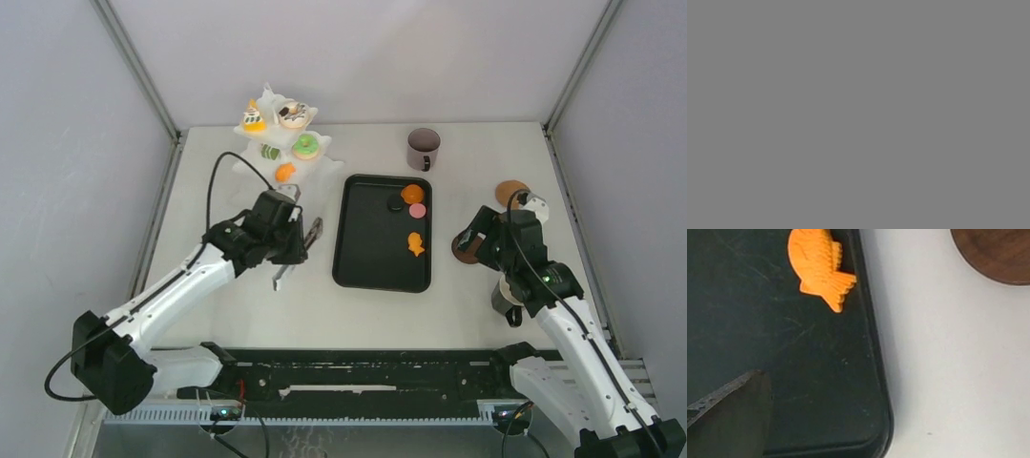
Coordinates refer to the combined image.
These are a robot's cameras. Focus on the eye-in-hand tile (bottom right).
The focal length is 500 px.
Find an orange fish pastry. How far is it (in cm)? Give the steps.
Position in the image: (817, 266)
Endpoints: (798, 277), (841, 257)
Span in pixels = √((841 − 798)² + (277 − 257)²) = 47 px
Actual span ≈ 3.3 cm
Depth = focal length × actual span / span in pixels = 500 × 3.3 / 47 = 35.1 cm
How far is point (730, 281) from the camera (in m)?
0.37
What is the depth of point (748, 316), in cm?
36.9
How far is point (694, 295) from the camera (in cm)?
38.8
